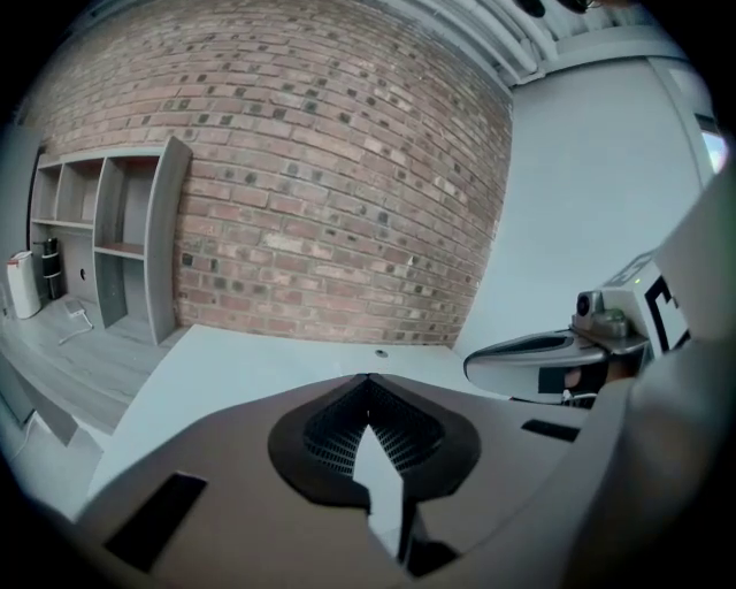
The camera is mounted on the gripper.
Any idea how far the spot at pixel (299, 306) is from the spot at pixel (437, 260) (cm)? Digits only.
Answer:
59.5
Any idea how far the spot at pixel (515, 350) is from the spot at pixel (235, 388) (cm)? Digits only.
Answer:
52.3
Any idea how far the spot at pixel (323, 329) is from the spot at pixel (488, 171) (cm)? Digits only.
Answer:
109.3
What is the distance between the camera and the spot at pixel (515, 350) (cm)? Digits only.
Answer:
10.2
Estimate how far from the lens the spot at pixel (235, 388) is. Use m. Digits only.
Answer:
0.331
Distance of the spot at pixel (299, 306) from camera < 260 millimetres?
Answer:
No
